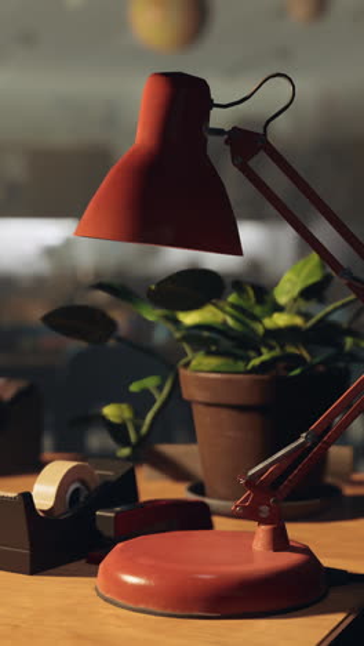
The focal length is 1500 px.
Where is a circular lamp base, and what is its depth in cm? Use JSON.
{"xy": [210, 574], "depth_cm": 125.3}
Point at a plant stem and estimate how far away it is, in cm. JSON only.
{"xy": [162, 398], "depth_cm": 171.4}
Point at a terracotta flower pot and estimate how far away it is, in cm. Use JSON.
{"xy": [254, 421], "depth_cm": 157.4}
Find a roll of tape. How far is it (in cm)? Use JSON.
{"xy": [62, 486], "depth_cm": 141.0}
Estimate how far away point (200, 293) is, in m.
1.61
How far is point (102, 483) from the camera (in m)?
1.46
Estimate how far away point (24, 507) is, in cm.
134.4
